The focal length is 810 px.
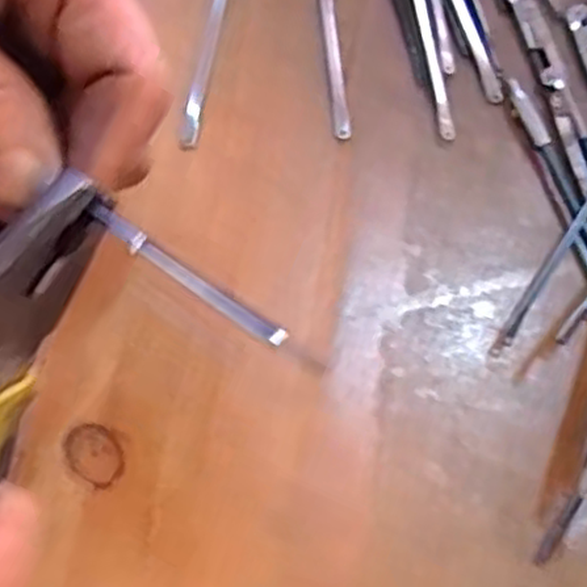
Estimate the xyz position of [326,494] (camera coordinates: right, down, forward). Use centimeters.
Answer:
(1.0, 6.2, 24.8)

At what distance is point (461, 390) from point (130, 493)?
107 mm

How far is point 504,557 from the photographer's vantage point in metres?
0.241

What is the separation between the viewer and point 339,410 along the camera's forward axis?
0.253 m

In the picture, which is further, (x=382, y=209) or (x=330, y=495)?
(x=382, y=209)

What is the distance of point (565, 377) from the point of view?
0.254 meters

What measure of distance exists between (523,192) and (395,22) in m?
0.076

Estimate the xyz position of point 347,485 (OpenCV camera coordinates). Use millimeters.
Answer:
(16, 59, 248)

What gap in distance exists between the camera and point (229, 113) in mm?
285

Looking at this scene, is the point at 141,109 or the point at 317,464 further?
the point at 317,464

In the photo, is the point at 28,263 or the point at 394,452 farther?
the point at 394,452

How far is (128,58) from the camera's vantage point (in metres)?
0.185

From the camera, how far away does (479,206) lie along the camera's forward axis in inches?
10.71

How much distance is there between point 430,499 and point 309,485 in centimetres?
3.7

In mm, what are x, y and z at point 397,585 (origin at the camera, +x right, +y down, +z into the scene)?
(31, 87, 240)

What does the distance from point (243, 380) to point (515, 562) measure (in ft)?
0.322

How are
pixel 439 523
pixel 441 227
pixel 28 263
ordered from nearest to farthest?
pixel 28 263
pixel 439 523
pixel 441 227

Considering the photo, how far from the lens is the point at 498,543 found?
0.242 m

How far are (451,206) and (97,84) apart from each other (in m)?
0.133

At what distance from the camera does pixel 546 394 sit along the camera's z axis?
0.827ft

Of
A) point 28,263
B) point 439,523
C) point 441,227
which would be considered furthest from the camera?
point 441,227

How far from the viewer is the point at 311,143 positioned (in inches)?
11.02

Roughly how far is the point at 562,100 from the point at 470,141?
0.106 ft
